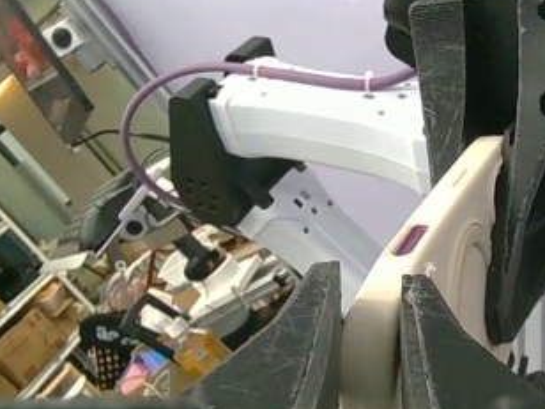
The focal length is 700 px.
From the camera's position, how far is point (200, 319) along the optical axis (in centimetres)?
164.6

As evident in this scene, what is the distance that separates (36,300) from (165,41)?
3.947m

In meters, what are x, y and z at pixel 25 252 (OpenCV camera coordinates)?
(-1.522, 0.299, 4.630)

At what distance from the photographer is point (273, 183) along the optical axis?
0.545m

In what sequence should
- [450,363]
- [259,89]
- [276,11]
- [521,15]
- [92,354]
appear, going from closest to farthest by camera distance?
[450,363] → [521,15] → [259,89] → [276,11] → [92,354]

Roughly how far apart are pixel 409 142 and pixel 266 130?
0.377ft

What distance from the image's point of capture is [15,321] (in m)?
4.401

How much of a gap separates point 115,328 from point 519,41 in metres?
3.536

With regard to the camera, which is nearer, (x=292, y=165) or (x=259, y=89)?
(x=259, y=89)

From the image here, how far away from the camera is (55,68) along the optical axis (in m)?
0.761

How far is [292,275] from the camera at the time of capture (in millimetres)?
1521

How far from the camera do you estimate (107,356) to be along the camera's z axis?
149.91 inches

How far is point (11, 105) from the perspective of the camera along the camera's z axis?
4.540 meters

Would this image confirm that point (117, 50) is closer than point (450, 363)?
No

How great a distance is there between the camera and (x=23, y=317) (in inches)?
173.64

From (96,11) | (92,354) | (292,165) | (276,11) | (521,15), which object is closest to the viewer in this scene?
(521,15)

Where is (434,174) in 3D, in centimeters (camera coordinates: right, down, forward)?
(5.8, -1.1, 24.1)

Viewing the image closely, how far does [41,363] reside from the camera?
14.263 ft

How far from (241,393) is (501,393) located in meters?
0.031

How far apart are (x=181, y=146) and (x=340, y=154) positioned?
13.1cm

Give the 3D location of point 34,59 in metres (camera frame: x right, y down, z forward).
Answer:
(-0.255, -0.158, 0.801)

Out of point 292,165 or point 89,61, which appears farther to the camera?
point 89,61

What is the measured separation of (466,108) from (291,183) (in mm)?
317
